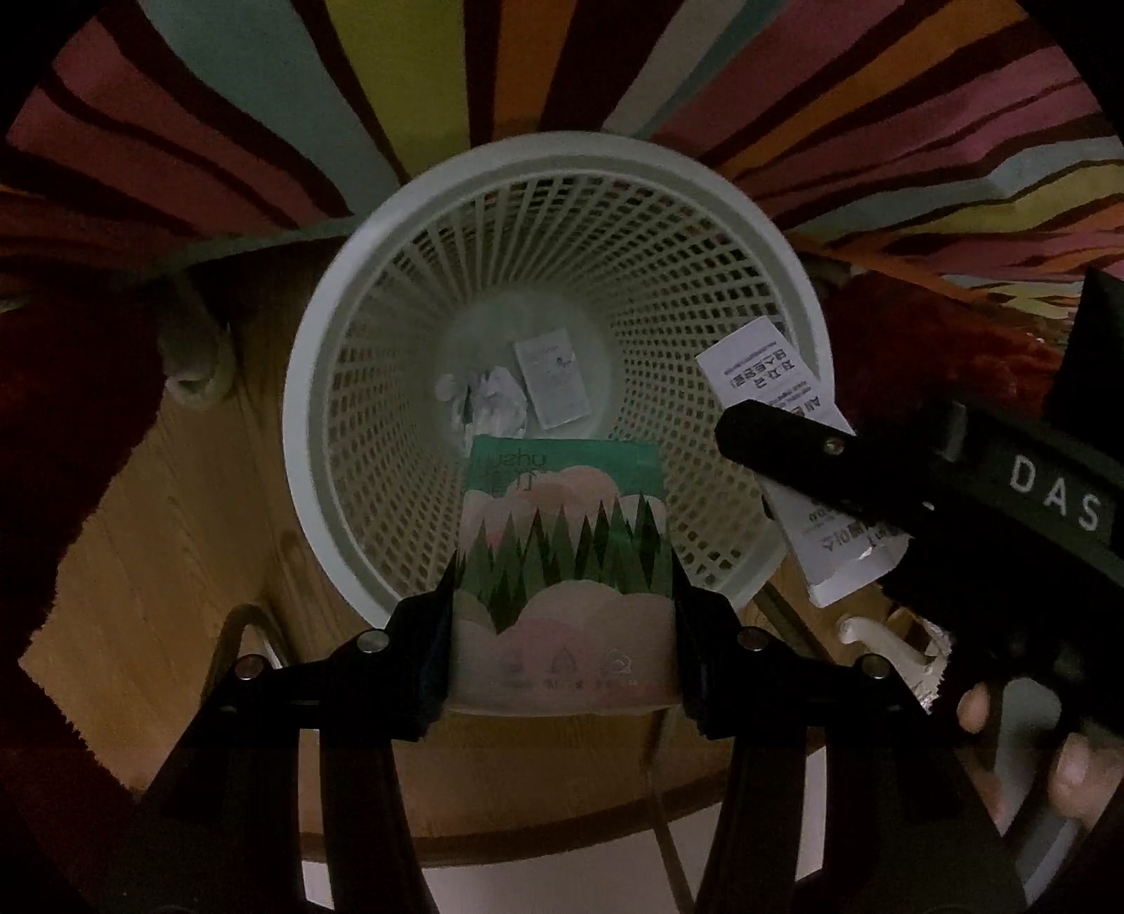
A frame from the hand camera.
To grasp the small white carton, the gripper must open about 4.9 cm.
A string stretched from the small white carton at (552,384) to the striped fabric at (422,106) would measure 27.3 cm.
Of the striped fabric and the small white carton, the shallower in depth is the striped fabric.
The estimated length of the small white carton is 7.9 cm.
